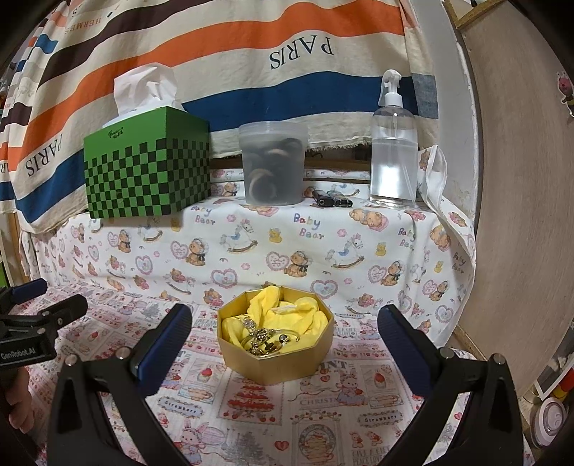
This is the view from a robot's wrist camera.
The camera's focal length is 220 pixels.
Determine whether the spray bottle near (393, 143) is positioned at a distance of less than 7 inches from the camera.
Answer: No.
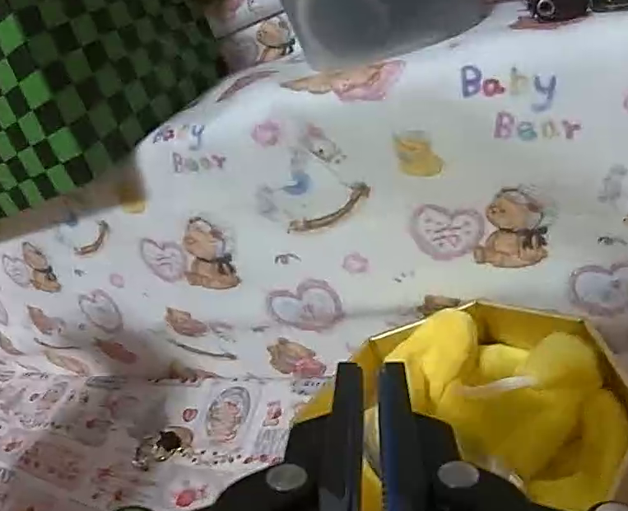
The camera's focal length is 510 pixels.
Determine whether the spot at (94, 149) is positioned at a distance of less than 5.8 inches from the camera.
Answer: No.
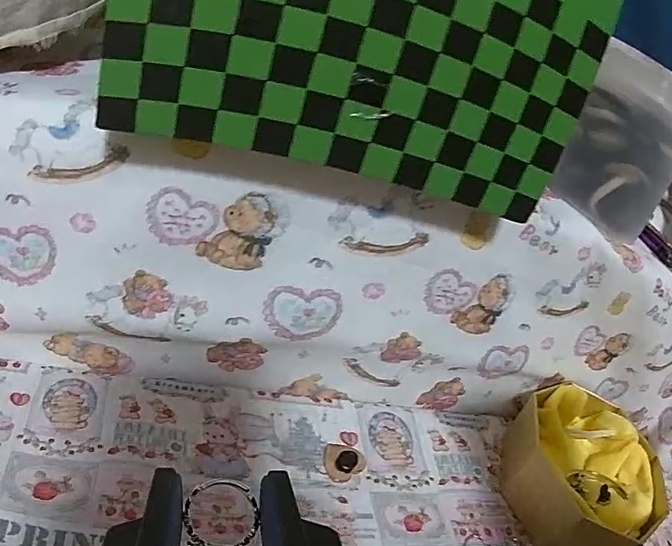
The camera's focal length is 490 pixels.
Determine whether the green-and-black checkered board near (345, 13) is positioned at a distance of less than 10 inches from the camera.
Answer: Yes.
